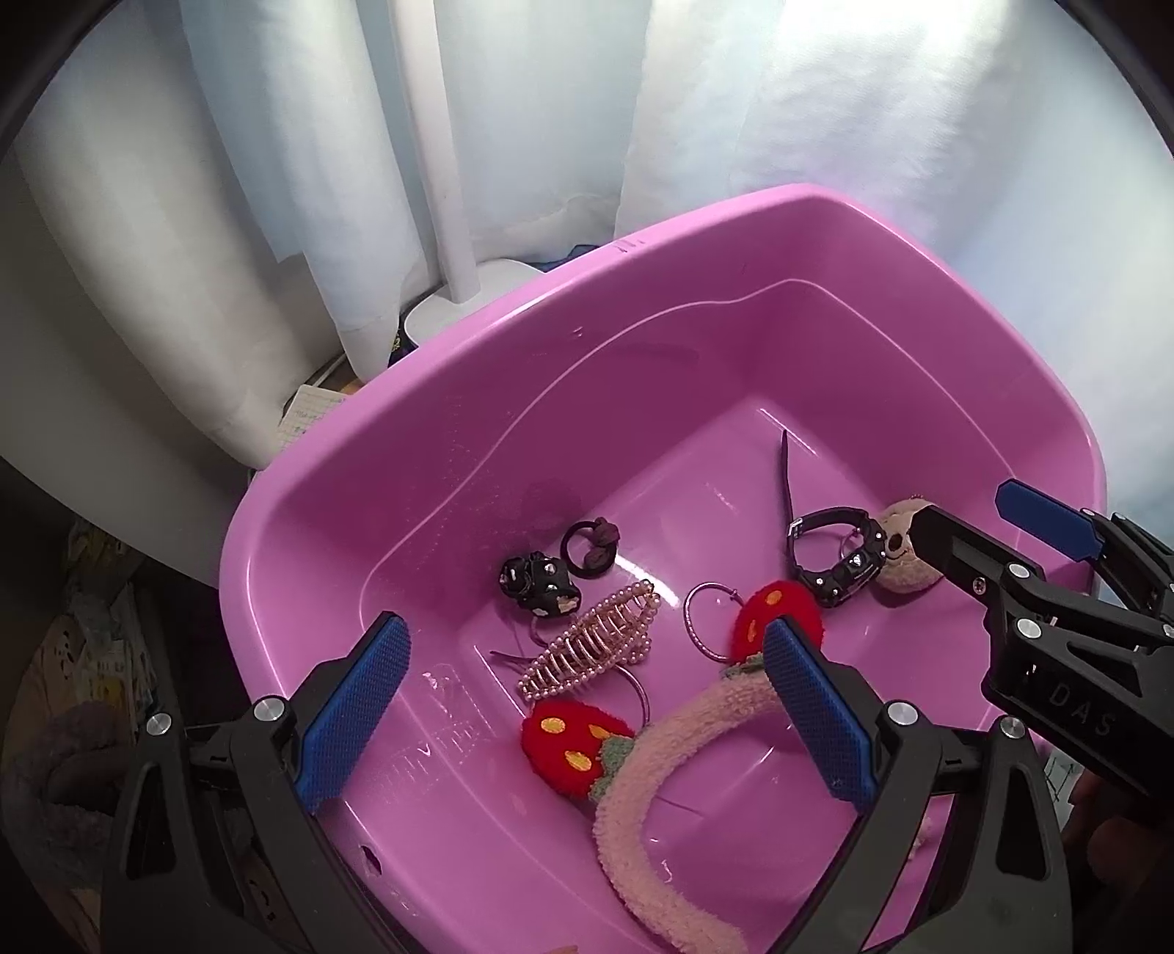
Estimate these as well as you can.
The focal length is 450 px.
How much is the width of the black hair clip at 536,581, in centimeters?
Answer: Roughly 3.6 cm
How far from the camera would you say the pink tub at 633,385 is, in centimeters?
Answer: Roughly 22.1 cm
